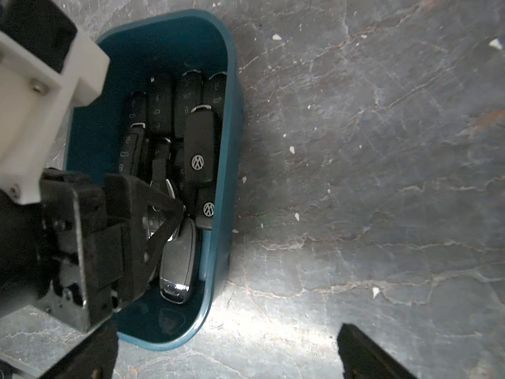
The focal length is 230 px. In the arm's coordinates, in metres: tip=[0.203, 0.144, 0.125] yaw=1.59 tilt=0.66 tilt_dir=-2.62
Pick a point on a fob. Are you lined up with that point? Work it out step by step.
Fob: at (178, 267)
Where the gripper would land, going straight down: (278, 279)
Gap right in the image ≈ -0.093 m
Gap up in the image ≈ 0.007 m
Image right, in the arm's axes = (cos(yaw), sin(yaw)) = (cos(1.59), sin(1.59)) = (-0.019, 1.000)
Image up, in the arm's axes = (-sin(yaw), cos(yaw)) = (-1.000, -0.019)
Move = gap right · image right + gap up · image up = -0.093 · (-0.019, 1.000) + 0.007 · (-1.000, -0.019) = (-0.005, -0.093) m
New position = tip + move = (0.203, 0.144) + (-0.005, -0.093) = (0.198, 0.051) m
Distance to move = √((-0.005)² + (-0.093)²) = 0.093 m
Lined up (within 0.02 m)? 0.093 ≥ 0.02, so no
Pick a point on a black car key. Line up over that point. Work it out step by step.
Black car key: at (160, 85)
Where the gripper would land, going straight down: (278, 279)
Gap right in the image ≈ -0.117 m
Gap up in the image ≈ 0.181 m
Image right, in the arm's axes = (cos(yaw), sin(yaw)) = (cos(1.59), sin(1.59)) = (-0.019, 1.000)
Image up, in the arm's axes = (-sin(yaw), cos(yaw)) = (-1.000, -0.019)
Move = gap right · image right + gap up · image up = -0.117 · (-0.019, 1.000) + 0.181 · (-1.000, -0.019) = (-0.179, -0.120) m
New position = tip + move = (0.203, 0.144) + (-0.179, -0.120) = (0.024, 0.024) m
Distance to move = √((-0.179)² + (-0.120)²) = 0.216 m
Lined up to begin with (within 0.02 m)? 0.216 ≥ 0.02, so no
